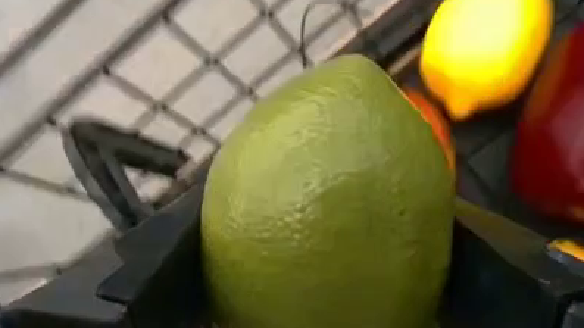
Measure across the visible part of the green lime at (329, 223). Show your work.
Physical size ≈ 4.3 cm
Opposite edges: (200, 223), (452, 223)
Size in the image = 452 - 200 = 252 px
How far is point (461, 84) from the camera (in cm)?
20.0
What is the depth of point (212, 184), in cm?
8.6
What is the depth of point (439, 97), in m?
0.217
